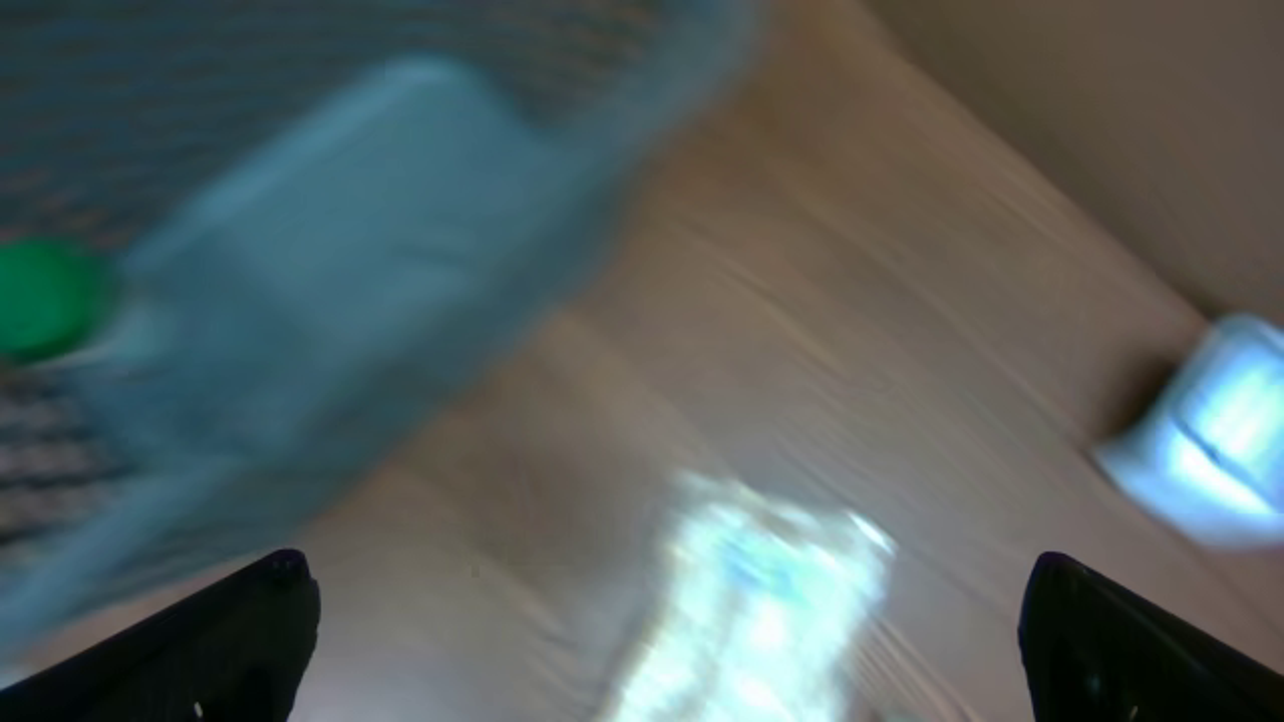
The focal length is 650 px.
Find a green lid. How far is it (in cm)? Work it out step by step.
Pixel: (55, 301)
Opposite edges: (55, 239), (55, 355)
Size in pixels = 355 - 239 = 116 px
Real size ≈ 6.6 cm
Distance from the camera = focal length * real size / size in pixels = 650 * 6.6 / 116 = 37.0 cm
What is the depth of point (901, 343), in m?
0.515
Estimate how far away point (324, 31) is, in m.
0.413
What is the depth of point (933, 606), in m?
0.470
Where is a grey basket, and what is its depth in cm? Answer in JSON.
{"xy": [153, 87], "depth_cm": 36.8}
